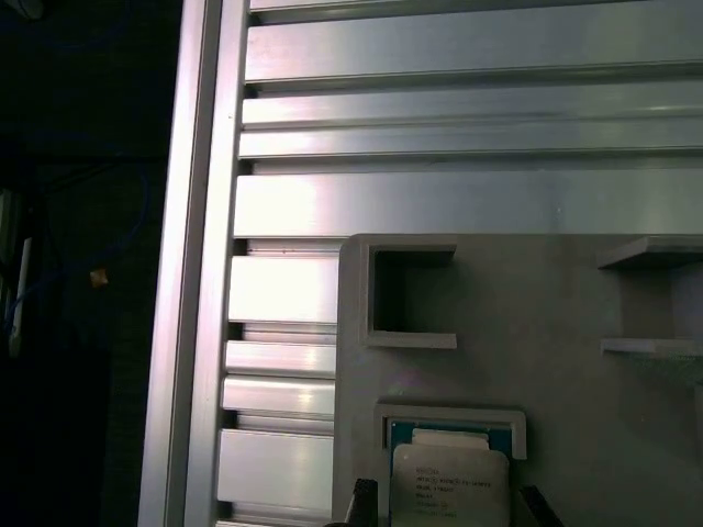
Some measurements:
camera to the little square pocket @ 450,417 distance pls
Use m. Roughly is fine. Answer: about 0.17 metres
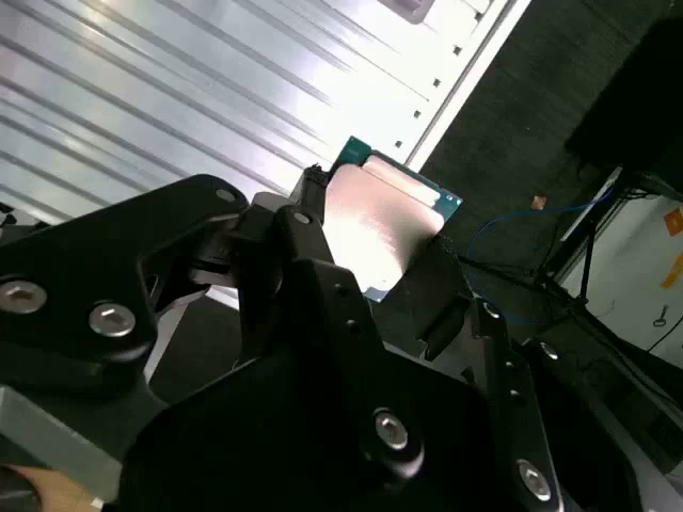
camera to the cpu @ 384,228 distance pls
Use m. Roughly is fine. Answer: about 0.15 metres
